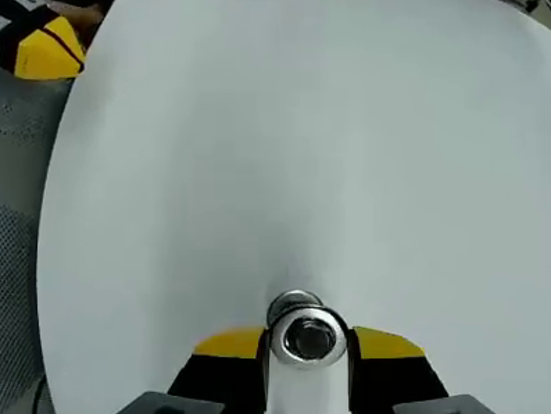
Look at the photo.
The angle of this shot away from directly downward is 11°.
